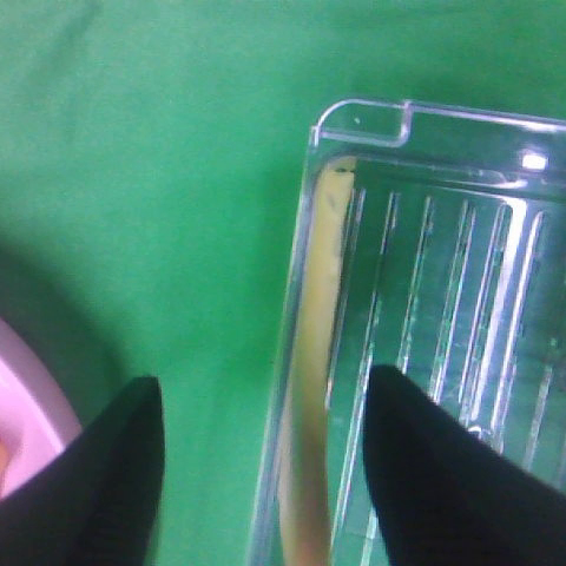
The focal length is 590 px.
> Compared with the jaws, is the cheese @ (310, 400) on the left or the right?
right
